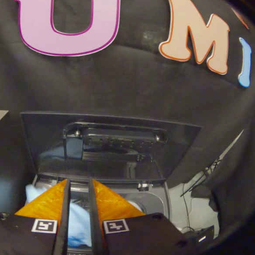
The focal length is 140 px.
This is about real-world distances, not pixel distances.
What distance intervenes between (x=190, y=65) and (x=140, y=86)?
0.183 m

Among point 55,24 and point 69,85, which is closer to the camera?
point 55,24

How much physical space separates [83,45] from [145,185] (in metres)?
0.455

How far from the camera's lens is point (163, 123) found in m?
0.257

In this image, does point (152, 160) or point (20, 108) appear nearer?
point (152, 160)

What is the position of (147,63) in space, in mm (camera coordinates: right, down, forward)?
(65, -192, 348)

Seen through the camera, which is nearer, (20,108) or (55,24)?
(55,24)

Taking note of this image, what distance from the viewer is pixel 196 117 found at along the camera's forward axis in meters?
0.517

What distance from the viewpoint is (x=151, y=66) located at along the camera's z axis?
1.166 ft

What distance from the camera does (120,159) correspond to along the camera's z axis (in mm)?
299

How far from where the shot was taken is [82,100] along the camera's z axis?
1.328 feet

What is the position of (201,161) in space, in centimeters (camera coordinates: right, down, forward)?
(48.1, 23.1, 79.0)

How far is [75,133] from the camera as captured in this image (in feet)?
0.786

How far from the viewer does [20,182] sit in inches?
8.93

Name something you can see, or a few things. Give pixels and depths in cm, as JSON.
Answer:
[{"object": "washing machine", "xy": [150, 201], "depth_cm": 34.1}]

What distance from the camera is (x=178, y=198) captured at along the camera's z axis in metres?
1.053

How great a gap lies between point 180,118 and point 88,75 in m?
0.357

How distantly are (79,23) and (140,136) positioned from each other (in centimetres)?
32.2
